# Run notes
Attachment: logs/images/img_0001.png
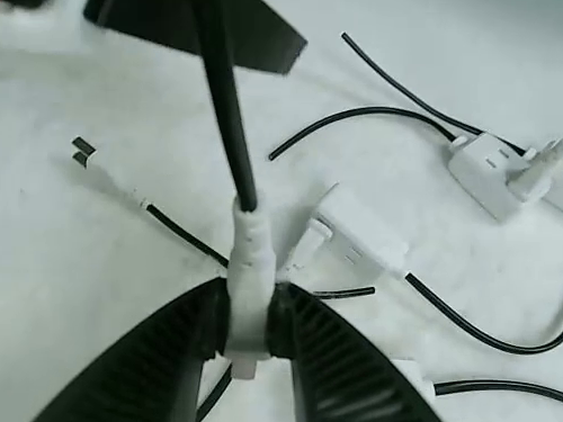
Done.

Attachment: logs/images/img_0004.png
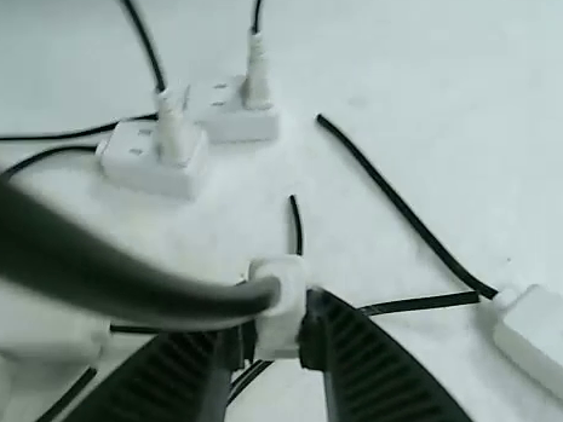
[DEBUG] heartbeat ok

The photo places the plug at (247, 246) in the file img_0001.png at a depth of 0.116 metres.
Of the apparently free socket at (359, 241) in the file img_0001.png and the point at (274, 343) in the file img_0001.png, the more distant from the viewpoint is the apparently free socket at (359, 241) in the file img_0001.png.
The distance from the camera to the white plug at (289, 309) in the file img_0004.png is 0.122 metres.
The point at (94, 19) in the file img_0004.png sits 0.365 metres from the camera.
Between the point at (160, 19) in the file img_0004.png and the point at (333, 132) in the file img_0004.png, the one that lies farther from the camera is the point at (160, 19) in the file img_0004.png.
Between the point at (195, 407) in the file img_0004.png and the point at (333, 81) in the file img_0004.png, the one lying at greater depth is the point at (333, 81) in the file img_0004.png.
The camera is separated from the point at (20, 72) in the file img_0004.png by 0.343 metres.
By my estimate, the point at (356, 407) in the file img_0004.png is 0.092 metres from the camera.
